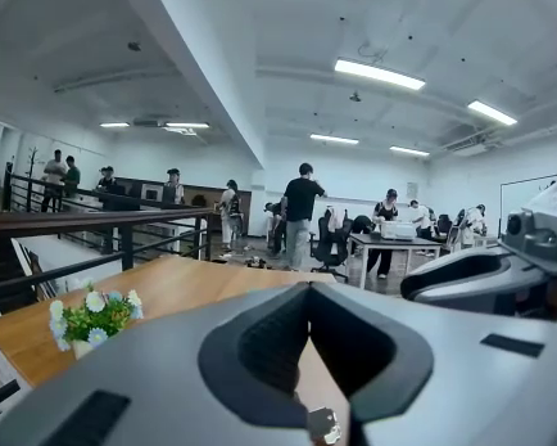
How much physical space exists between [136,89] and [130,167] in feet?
8.95

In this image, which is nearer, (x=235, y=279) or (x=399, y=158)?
(x=235, y=279)

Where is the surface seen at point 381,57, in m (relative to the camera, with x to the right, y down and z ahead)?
(1.509, -2.438, 1.960)

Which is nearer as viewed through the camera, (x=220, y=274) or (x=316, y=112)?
(x=220, y=274)

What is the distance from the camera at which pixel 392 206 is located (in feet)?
10.16

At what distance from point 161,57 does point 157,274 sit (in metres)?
3.63

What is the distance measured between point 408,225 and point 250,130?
2.95 m

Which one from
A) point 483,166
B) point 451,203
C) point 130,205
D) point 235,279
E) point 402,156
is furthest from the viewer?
point 402,156

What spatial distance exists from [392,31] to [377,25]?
0.23 meters

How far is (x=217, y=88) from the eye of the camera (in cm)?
156.2

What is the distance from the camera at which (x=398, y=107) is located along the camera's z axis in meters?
2.99

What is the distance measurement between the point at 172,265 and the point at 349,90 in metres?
3.64

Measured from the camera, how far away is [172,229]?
248.9 centimetres

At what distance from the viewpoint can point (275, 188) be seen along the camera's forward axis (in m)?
5.17

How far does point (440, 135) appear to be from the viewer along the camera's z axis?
3.67 m

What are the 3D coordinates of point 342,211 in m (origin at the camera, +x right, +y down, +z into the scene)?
(0.834, -0.138, 2.461)

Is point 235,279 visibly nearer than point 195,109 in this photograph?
Yes

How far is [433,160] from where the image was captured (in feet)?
14.97

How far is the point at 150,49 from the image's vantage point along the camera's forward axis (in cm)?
211.3

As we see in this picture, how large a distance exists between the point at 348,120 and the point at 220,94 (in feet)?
11.10

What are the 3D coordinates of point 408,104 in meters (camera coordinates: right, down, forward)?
(2.551, -2.258, 2.810)

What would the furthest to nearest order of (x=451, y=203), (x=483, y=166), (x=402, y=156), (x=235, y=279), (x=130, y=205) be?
(x=402, y=156) > (x=451, y=203) > (x=483, y=166) > (x=130, y=205) > (x=235, y=279)

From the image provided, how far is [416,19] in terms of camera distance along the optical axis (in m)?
1.17
